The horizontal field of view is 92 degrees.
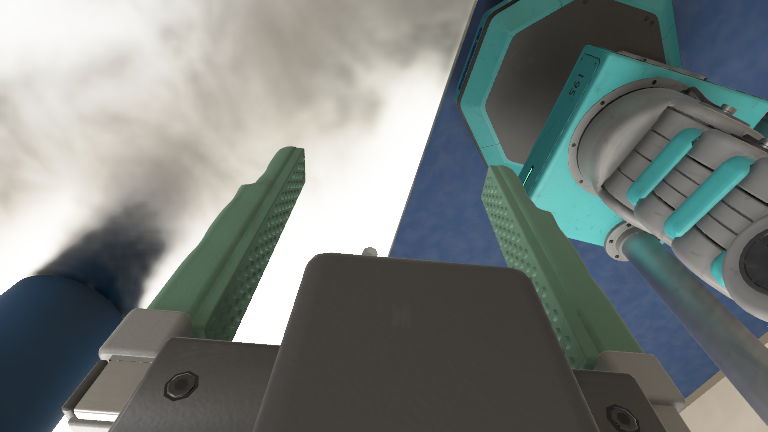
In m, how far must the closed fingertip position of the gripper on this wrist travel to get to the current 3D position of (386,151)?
0.052

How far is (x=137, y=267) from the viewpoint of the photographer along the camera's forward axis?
0.269 m

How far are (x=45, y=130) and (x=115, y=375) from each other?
225 millimetres

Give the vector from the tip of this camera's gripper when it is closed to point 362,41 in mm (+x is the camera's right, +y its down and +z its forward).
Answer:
(-16, -68, 18)

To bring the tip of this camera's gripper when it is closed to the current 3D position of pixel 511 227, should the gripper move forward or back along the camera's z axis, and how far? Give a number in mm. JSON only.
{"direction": "back", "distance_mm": 38}

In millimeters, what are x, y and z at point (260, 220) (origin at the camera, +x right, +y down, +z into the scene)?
(-37, 1, 112)

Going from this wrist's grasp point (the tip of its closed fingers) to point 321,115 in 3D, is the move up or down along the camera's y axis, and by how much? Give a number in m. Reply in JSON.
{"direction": "up", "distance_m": 0.036}

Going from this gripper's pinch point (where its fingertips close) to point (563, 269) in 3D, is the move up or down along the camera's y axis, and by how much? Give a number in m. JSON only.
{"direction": "down", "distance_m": 0.034}

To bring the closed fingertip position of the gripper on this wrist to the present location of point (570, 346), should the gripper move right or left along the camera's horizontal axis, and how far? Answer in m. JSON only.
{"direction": "right", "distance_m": 0.038}

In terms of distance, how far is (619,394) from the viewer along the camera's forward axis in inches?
2.38

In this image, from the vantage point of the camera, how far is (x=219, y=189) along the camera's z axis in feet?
0.762

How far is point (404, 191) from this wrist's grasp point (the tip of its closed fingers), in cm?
6.3

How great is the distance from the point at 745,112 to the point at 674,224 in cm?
28.9

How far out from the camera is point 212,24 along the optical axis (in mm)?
183

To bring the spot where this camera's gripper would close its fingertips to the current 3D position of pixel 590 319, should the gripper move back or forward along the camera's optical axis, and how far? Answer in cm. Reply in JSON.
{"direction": "back", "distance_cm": 8.0}

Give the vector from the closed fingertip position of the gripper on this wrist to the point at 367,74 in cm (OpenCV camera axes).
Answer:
(-1.4, -5.5, 2.6)

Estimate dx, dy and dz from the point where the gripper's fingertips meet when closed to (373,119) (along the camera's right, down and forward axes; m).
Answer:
(-0.011, -0.034, 0.039)

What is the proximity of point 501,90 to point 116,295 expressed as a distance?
78.1 cm

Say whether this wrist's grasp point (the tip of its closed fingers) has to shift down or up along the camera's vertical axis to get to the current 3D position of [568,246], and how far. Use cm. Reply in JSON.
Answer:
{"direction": "down", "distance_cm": 2.9}

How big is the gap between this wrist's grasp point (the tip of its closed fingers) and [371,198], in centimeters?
6.7
